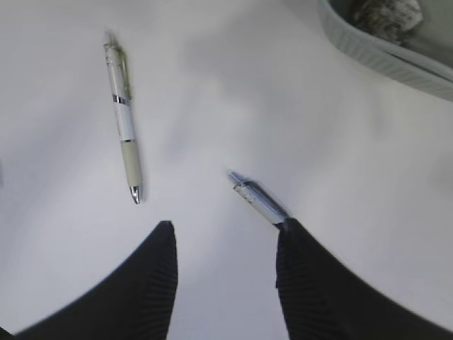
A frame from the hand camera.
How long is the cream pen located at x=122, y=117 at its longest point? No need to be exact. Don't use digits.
fifteen centimetres

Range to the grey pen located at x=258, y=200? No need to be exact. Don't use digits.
twenty-eight centimetres

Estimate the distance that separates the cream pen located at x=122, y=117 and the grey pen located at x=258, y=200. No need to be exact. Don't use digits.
fourteen centimetres

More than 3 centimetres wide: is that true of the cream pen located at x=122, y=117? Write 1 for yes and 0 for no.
0

